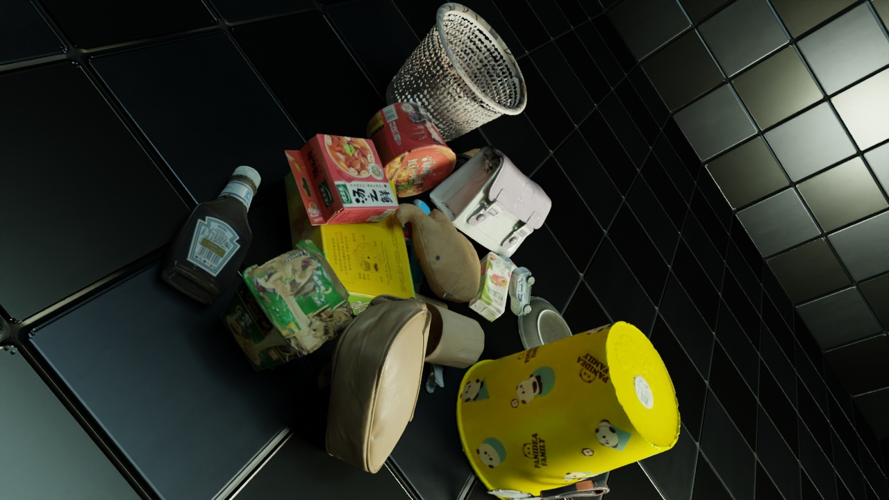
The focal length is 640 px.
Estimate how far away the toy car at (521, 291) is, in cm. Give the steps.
Endpoints: (523, 267), (517, 315)
True span ≈ 8.9 cm
Apparent span = √((523 - 517)² + (315 - 267)²) = 48 px
Depth = focal length × true span / apparent span = 640 × 8.9 / 48 = 118.7 cm
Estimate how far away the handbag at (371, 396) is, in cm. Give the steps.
Endpoints: (390, 298), (361, 469)
True span ≈ 20.5 cm
Apparent span = √((390 - 361)² + (469 - 298)²) = 173 px
Depth = focal length × true span / apparent span = 640 × 20.5 / 173 = 75.8 cm
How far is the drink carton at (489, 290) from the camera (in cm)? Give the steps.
Endpoints: (501, 256), (484, 318)
True span ≈ 11.3 cm
Apparent span = √((501 - 484)² + (318 - 256)²) = 64 px
Depth = focal length × true span / apparent span = 640 × 11.3 / 64 = 113.0 cm
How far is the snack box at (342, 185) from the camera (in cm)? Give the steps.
Endpoints: (322, 133), (356, 223)
True span ≈ 12.9 cm
Apparent span = √((356 - 322)² + (223 - 133)²) = 96 px
Depth = focal length × true span / apparent span = 640 × 12.9 / 96 = 86.0 cm
